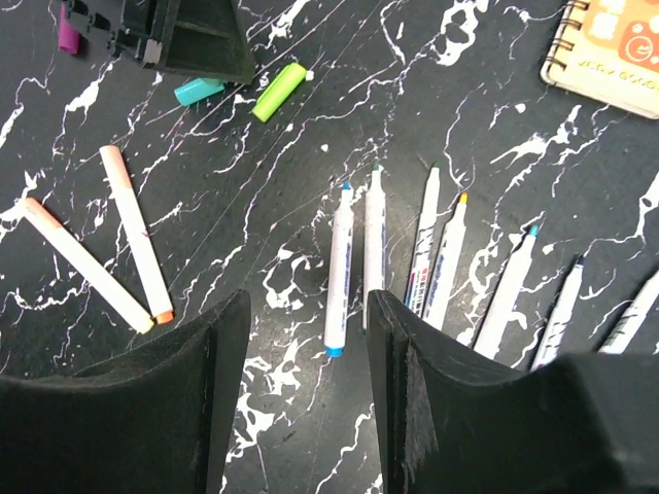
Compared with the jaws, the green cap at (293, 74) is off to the left.
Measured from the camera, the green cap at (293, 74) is 0.253 meters away.
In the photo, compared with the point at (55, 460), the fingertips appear higher.
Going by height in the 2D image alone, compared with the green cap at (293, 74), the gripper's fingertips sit lower.
